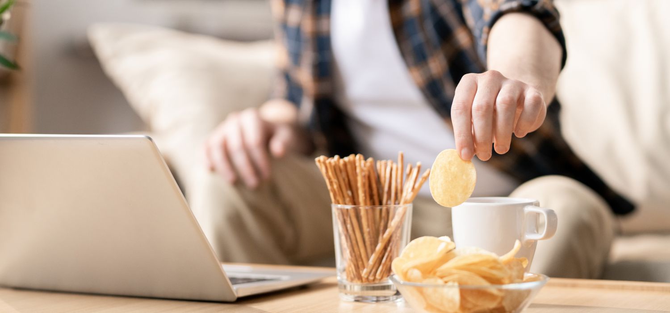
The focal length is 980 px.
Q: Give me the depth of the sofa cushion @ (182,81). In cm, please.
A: approx. 203.7 cm
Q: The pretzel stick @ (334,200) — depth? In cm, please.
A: approx. 98.4 cm
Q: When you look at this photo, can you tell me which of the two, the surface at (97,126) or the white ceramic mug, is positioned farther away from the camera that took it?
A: the surface at (97,126)
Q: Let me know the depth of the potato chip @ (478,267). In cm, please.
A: approx. 81.0 cm
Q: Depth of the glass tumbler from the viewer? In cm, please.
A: approx. 96.2 cm
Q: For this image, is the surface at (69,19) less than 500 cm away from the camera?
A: yes
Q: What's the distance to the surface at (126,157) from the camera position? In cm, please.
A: approx. 89.4 cm
